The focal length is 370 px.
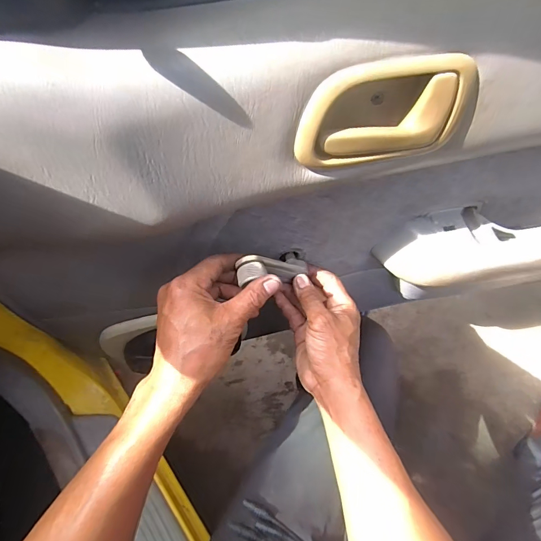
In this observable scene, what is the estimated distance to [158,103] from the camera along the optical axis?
0.215 metres

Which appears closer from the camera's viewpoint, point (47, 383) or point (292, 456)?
point (292, 456)

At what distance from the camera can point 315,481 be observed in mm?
410

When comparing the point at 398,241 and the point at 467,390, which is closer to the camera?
the point at 398,241

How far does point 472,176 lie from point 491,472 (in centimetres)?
75.3

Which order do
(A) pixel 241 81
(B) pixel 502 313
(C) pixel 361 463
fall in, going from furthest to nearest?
(B) pixel 502 313 > (C) pixel 361 463 > (A) pixel 241 81

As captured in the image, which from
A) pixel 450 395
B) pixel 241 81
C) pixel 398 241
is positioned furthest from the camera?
pixel 450 395

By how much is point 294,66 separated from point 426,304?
35.13 inches

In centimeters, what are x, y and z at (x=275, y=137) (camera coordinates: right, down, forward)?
(0.4, -9.0, 25.3)

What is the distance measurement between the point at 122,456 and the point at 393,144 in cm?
31.2

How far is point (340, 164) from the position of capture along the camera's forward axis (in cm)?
28.0

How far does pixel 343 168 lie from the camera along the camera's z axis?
28.6cm

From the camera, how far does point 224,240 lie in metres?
0.392

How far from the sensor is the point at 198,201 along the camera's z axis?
27.8 cm

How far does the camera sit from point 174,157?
0.242m

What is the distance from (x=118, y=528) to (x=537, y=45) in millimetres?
455

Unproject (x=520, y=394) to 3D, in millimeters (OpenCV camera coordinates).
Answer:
(608, 302, 910)

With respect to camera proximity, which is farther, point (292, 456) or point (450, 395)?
point (450, 395)

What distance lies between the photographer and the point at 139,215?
0.271m

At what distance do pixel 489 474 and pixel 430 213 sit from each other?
2.325 ft

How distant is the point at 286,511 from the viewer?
390 mm

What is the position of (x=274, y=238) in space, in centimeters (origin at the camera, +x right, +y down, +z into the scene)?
(0.5, -3.5, 40.5)

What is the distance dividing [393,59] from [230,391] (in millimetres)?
802
